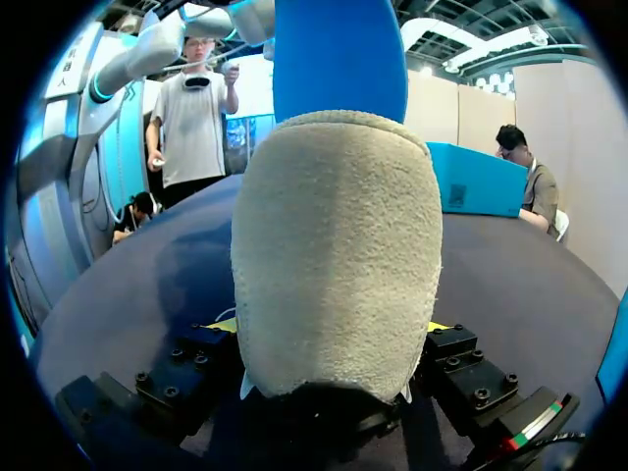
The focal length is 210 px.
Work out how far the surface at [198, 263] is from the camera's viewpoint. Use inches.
8.1 inches
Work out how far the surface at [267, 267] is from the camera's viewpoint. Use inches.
2.2 inches
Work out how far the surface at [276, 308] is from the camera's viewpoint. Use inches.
2.1 inches
